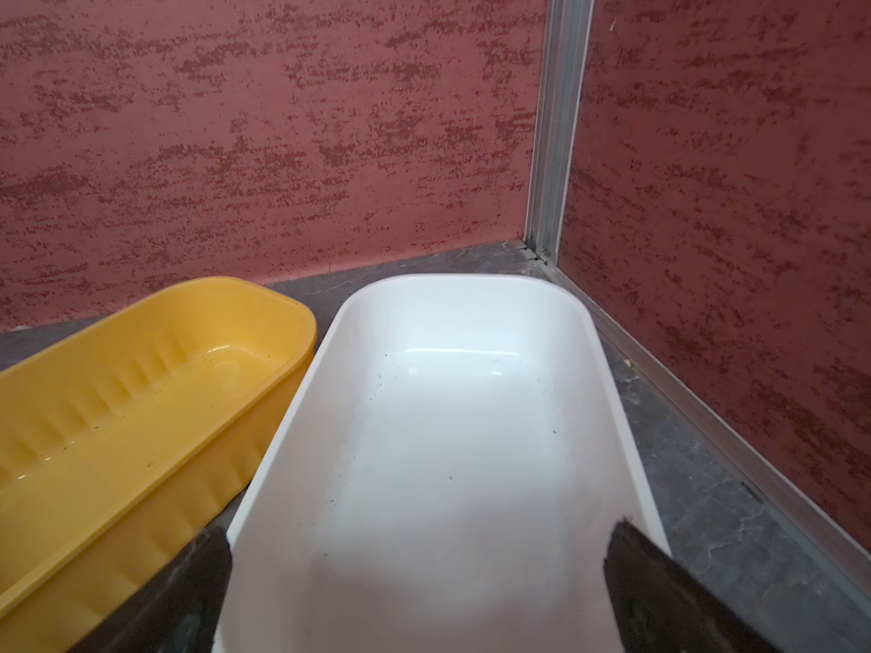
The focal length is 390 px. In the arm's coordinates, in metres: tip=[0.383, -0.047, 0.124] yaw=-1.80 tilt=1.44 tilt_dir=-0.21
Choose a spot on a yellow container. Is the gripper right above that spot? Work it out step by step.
Yellow container: pixel (45, 488)
Going straight down, the gripper lands: below the image
Gap right in the image ≈ -0.247 m
Gap up in the image ≈ 0.103 m
Image right, in the arm's axes = (cos(yaw), sin(yaw)) = (cos(-1.80), sin(-1.80)) = (-0.227, -0.974)
Image up, in the arm's axes = (-sin(yaw), cos(yaw)) = (0.974, -0.227)
Move = gap right × image right + gap up × image up = -0.247 × (-0.227, -0.974) + 0.103 × (0.974, -0.227) = (0.156, 0.217) m
New position = tip + move = (0.383, -0.047) + (0.156, 0.217) = (0.539, 0.170) m
Distance to move = √(0.156² + 0.217²) = 0.267 m
Lined up (within 0.02 m)? 0.267 ≥ 0.02, so no
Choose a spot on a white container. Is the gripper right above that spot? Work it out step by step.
White container: pixel (447, 484)
Going straight down, the gripper lands: below the image
Gap right in the image ≈ 0.012 m
Gap up in the image ≈ 0.089 m
Image right, in the arm's axes = (cos(yaw), sin(yaw)) = (cos(-1.80), sin(-1.80)) = (-0.227, -0.974)
Image up, in the arm's axes = (-sin(yaw), cos(yaw)) = (0.974, -0.227)
Move = gap right × image right + gap up × image up = 0.012 × (-0.227, -0.974) + 0.089 × (0.974, -0.227) = (0.084, -0.032) m
New position = tip + move = (0.383, -0.047) + (0.084, -0.032) = (0.467, -0.079) m
Distance to move = √(0.084² + (-0.032)²) = 0.090 m
Lined up (within 0.02 m)? 0.090 ≥ 0.02, so no
